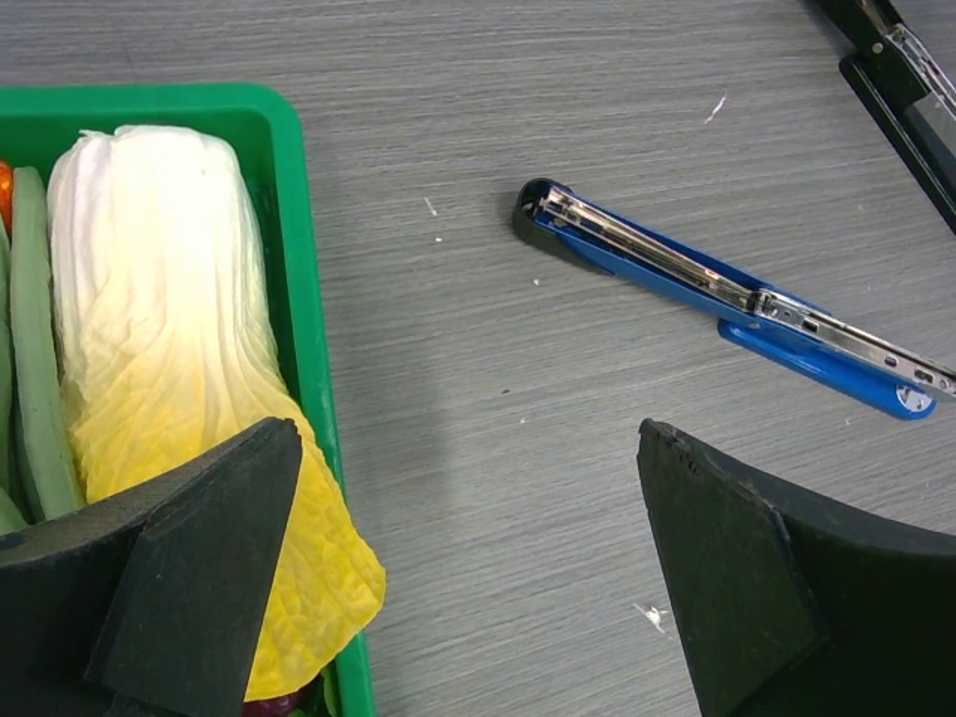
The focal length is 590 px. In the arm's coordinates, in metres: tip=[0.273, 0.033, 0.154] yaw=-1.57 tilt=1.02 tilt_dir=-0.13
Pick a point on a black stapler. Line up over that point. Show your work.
Black stapler: pixel (894, 75)
Where the gripper would land: (407, 436)
Offset right in the picture ≈ 0.295 m
Offset up in the picture ≈ 0.223 m
Picture right, in the arm's axes = (cos(yaw), sin(yaw)) = (cos(-1.57), sin(-1.57)) = (0.001, -1.000)
Picture up, in the arm's axes = (-sin(yaw), cos(yaw)) = (1.000, 0.001)
Move = offset right × picture right + offset up × picture up = 0.295 × (0.001, -1.000) + 0.223 × (1.000, 0.001) = (0.223, -0.295) m
New position = tip + move = (0.273, 0.033) + (0.223, -0.295) = (0.496, -0.262) m
Length of the move = √(0.223² + (-0.295)²) = 0.370 m
Lined up to begin with (within 0.02 m)? 0.370 ≥ 0.02, so no
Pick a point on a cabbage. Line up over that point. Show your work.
Cabbage: pixel (168, 342)
Where the gripper would land: (407, 436)
Offset right in the picture ≈ -0.088 m
Offset up in the picture ≈ 0.030 m
Picture right, in the arm's axes = (cos(yaw), sin(yaw)) = (cos(-1.57), sin(-1.57)) = (0.001, -1.000)
Picture up, in the arm's axes = (-sin(yaw), cos(yaw)) = (1.000, 0.001)
Move = offset right × picture right + offset up × picture up = -0.088 × (0.001, -1.000) + 0.030 × (1.000, 0.001) = (0.030, 0.088) m
New position = tip + move = (0.273, 0.033) + (0.030, 0.088) = (0.303, 0.121) m
Length of the move = √(0.030² + 0.088²) = 0.093 m
Lined up to begin with (within 0.02 m)? 0.093 ≥ 0.02, so no
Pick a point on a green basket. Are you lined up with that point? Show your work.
Green basket: pixel (41, 118)
Where the gripper would land: (407, 436)
Offset right in the picture ≈ -0.139 m
Offset up in the picture ≈ 0.111 m
Picture right, in the arm's axes = (cos(yaw), sin(yaw)) = (cos(-1.57), sin(-1.57)) = (0.001, -1.000)
Picture up, in the arm's axes = (-sin(yaw), cos(yaw)) = (1.000, 0.001)
Move = offset right × picture right + offset up × picture up = -0.139 × (0.001, -1.000) + 0.111 × (1.000, 0.001) = (0.111, 0.139) m
New position = tip + move = (0.273, 0.033) + (0.111, 0.139) = (0.384, 0.172) m
Length of the move = √(0.111² + 0.139²) = 0.178 m
Lined up (within 0.02 m)? 0.178 ≥ 0.02, so no
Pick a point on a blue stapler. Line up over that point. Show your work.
Blue stapler: pixel (765, 320)
Where the gripper would land: (407, 436)
Offset right in the picture ≈ 0.187 m
Offset up in the picture ≈ 0.062 m
Picture right, in the arm's axes = (cos(yaw), sin(yaw)) = (cos(-1.57), sin(-1.57)) = (0.001, -1.000)
Picture up, in the arm's axes = (-sin(yaw), cos(yaw)) = (1.000, 0.001)
Move = offset right × picture right + offset up × picture up = 0.187 × (0.001, -1.000) + 0.062 × (1.000, 0.001) = (0.062, -0.187) m
New position = tip + move = (0.273, 0.033) + (0.062, -0.187) = (0.335, -0.154) m
Length of the move = √(0.062² + (-0.187)²) = 0.197 m
Lined up to begin with (within 0.02 m)? 0.197 ≥ 0.02, so no
